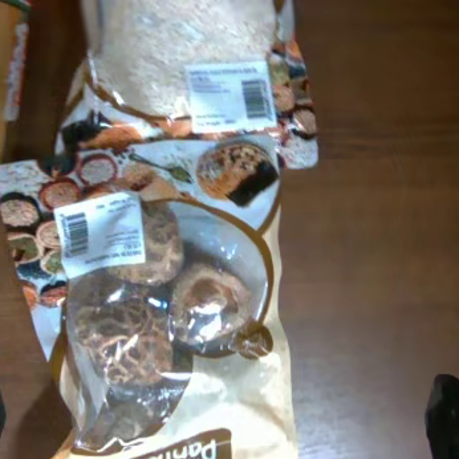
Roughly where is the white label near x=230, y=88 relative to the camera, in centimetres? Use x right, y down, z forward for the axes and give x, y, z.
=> 0.8, -8.6, 24.8
